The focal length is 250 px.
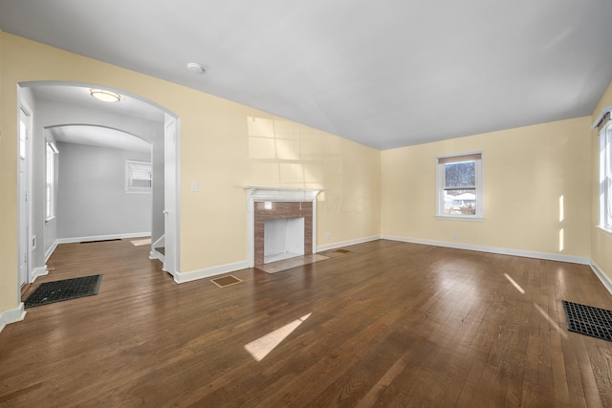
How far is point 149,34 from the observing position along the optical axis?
2.26 metres

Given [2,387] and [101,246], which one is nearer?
[2,387]

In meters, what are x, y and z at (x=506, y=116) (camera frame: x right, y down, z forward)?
(3.44, -1.51, 4.24)

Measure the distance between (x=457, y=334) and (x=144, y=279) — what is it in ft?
12.4

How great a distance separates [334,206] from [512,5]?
420cm

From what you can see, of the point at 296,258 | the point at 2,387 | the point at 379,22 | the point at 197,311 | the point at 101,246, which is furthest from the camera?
the point at 101,246

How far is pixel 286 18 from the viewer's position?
6.71ft

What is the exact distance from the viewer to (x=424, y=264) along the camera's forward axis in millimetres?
4223

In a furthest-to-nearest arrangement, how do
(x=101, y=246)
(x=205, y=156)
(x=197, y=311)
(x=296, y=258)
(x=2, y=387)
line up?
(x=101, y=246) → (x=296, y=258) → (x=205, y=156) → (x=197, y=311) → (x=2, y=387)

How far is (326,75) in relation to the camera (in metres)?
2.95

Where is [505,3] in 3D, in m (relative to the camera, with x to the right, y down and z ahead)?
(1.51, -1.52, 1.87)

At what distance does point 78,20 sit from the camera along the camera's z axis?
208 centimetres

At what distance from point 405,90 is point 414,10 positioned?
1.49 metres

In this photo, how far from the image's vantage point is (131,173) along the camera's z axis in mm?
7453

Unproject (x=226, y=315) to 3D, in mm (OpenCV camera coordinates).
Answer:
(-758, 1062, 2346)

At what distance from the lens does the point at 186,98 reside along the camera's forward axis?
3.33 metres

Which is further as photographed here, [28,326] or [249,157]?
[249,157]

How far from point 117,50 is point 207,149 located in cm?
140

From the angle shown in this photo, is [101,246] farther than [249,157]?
Yes

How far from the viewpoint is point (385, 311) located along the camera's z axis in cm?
245

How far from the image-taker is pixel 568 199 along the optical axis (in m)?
4.39

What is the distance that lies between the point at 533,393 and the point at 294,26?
120 inches

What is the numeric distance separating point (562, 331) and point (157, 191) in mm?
5793
